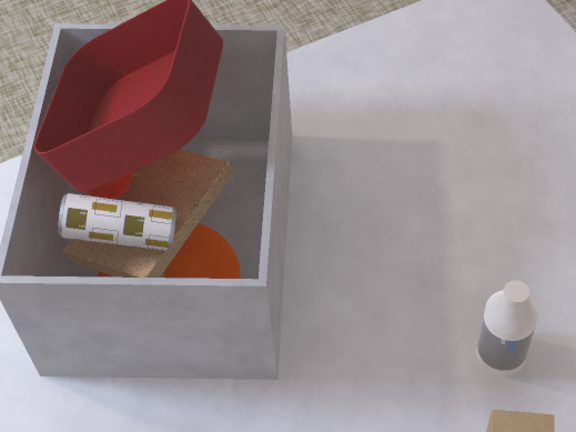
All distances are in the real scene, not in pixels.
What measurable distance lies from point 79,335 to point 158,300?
134 millimetres

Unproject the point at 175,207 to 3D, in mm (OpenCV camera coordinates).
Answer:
(-141, -11, 1342)

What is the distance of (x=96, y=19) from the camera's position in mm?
2617

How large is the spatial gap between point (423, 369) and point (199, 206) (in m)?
0.350

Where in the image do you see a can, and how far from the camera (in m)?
(117, 221), 1.253 m

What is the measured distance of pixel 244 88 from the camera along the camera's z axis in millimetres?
1468

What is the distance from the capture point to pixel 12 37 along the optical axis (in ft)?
8.507

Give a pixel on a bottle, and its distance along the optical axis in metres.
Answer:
(507,330), 1.224 metres

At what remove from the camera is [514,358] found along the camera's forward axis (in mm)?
1273

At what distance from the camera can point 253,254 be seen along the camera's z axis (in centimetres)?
143.3

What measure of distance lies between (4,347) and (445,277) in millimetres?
581

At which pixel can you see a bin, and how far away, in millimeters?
[123,86], 1399 millimeters

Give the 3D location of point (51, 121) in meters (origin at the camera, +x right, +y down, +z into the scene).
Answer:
(-0.288, -0.115, 1.308)

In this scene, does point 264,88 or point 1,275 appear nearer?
point 1,275

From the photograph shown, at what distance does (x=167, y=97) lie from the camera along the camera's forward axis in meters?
1.176

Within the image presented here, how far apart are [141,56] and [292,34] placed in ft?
3.949

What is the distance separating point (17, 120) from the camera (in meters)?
2.434

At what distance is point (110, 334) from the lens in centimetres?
124.9
